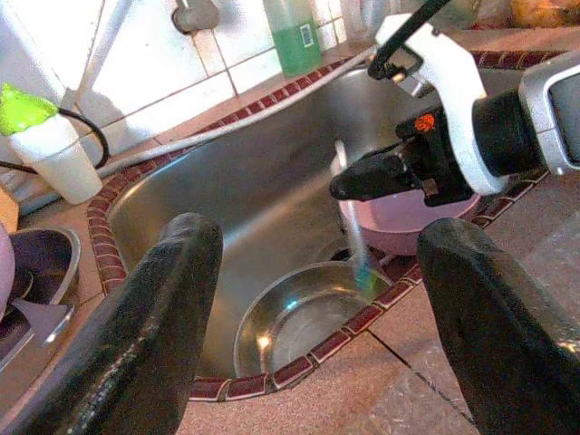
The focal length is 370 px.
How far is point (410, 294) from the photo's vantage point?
17.3 cm

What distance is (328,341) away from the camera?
16.8 centimetres

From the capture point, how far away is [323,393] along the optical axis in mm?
148

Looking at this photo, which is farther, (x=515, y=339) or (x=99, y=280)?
(x=99, y=280)

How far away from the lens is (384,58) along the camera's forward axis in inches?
7.47

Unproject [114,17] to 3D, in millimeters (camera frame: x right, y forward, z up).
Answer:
(-205, 408, 226)

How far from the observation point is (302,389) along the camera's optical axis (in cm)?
15.2

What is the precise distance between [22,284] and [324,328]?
0.761ft

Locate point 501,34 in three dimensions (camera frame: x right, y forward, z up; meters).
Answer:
(0.238, 0.419, 0.211)

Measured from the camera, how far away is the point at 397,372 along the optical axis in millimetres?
146

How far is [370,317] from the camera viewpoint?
0.169 m

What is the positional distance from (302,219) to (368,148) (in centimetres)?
15.2

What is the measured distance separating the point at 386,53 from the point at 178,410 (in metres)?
0.182

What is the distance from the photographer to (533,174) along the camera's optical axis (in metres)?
0.211

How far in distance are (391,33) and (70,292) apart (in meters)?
0.226

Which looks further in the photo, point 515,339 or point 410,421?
point 410,421

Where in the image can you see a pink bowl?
[399,223]

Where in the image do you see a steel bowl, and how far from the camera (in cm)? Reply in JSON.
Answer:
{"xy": [309, 313], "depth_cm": 35.0}

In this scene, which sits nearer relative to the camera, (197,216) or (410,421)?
(197,216)
